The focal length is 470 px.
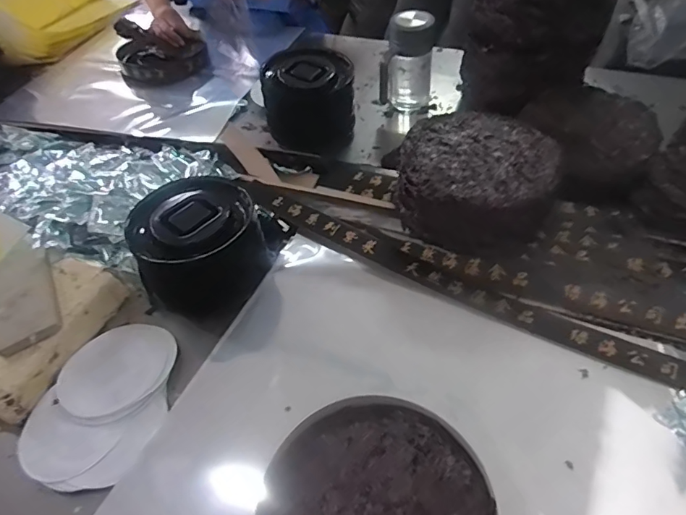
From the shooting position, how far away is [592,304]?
576 millimetres

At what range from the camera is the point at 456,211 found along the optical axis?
0.578m

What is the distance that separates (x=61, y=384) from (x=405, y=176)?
1.631ft

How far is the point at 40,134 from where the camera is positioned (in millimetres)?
929

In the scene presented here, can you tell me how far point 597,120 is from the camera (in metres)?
0.738

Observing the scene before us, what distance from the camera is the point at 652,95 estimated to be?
0.919 metres

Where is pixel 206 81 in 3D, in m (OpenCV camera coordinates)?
(-0.318, -0.410, 1.089)

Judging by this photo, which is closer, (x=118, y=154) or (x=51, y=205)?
(x=51, y=205)

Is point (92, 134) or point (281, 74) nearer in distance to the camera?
point (281, 74)

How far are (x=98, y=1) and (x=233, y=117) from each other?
86.7cm

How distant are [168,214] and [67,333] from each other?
0.191 m

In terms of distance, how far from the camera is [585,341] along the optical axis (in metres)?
0.550

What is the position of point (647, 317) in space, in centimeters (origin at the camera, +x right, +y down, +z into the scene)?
(36.6, 7.2, 56.3)

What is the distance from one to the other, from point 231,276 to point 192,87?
2.091 ft

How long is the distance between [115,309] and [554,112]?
0.743 meters

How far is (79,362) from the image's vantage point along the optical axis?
58.6 cm

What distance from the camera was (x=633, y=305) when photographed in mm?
568

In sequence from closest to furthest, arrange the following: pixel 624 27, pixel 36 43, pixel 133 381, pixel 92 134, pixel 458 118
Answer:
pixel 133 381 < pixel 458 118 < pixel 92 134 < pixel 36 43 < pixel 624 27

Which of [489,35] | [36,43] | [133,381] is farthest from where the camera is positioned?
[36,43]

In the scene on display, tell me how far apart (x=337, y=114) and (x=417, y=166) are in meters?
0.253

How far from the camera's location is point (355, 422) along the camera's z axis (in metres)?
0.475

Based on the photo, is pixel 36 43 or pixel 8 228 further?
pixel 36 43

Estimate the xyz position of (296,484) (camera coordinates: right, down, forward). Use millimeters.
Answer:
(-44, 213, 437)
